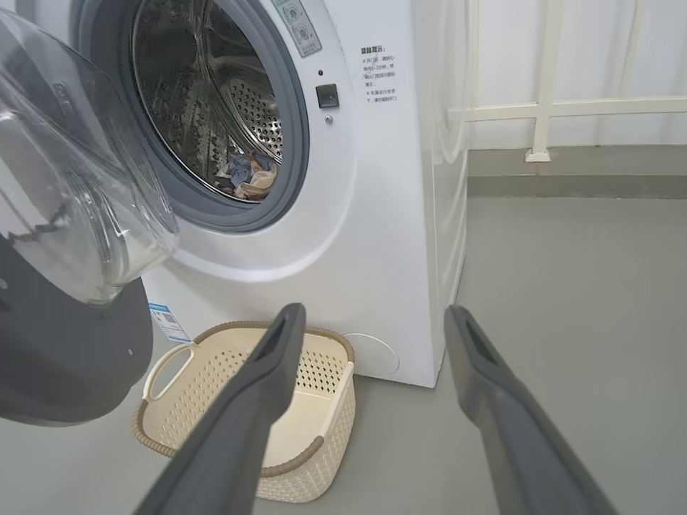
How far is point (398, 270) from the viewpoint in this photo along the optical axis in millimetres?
415

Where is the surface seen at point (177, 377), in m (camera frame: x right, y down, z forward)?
(-0.244, 0.176, 0.528)

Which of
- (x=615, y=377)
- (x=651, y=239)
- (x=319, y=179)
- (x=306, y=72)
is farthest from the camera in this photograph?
(x=651, y=239)

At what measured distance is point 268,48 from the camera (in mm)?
340

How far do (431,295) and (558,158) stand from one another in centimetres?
84.9

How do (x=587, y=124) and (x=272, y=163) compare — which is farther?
(x=587, y=124)

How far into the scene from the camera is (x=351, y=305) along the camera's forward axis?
0.479 meters

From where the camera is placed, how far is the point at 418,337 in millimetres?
468

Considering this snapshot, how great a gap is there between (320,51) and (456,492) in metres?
0.506

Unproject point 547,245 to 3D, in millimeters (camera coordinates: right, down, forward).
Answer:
(470, -27, 780)

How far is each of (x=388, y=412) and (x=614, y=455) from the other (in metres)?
0.290

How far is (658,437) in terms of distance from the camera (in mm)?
405

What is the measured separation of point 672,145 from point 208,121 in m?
1.239

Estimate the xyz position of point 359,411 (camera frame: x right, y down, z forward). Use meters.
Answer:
(0.025, 0.232, 0.528)

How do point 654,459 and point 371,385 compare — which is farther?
point 371,385

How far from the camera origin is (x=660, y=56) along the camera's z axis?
0.801m

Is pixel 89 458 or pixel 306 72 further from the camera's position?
pixel 89 458

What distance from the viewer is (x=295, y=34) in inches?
12.76

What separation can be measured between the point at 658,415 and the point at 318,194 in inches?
20.76

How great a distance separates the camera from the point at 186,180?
1.807 feet

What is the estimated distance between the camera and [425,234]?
0.375m

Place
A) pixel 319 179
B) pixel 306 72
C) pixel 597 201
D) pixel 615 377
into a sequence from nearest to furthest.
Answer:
pixel 306 72 → pixel 319 179 → pixel 615 377 → pixel 597 201

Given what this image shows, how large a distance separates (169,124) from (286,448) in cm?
53.7
